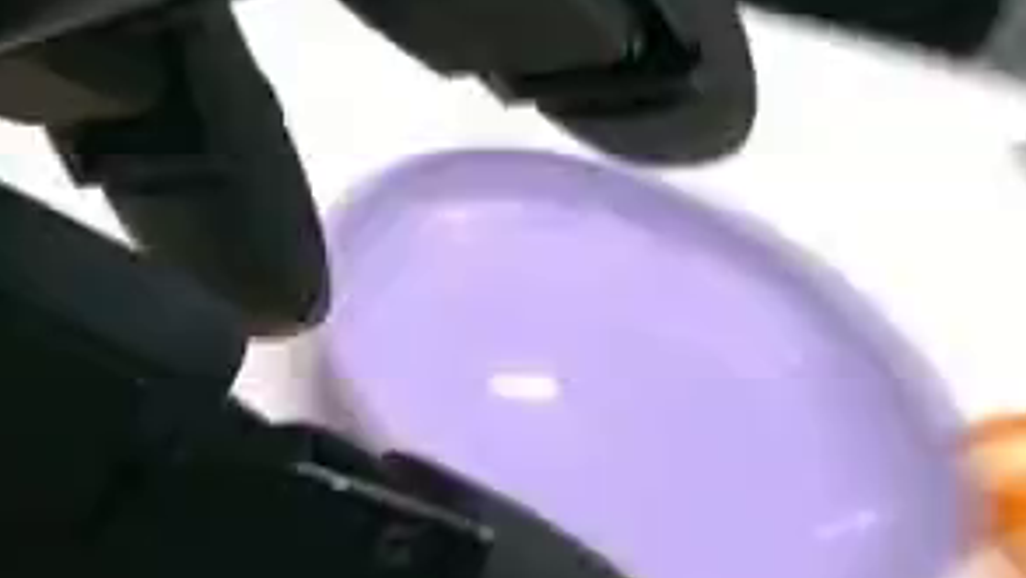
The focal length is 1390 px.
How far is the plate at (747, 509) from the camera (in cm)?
38.1
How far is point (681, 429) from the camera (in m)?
0.410
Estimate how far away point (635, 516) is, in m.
0.373
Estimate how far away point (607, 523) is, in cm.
36.6
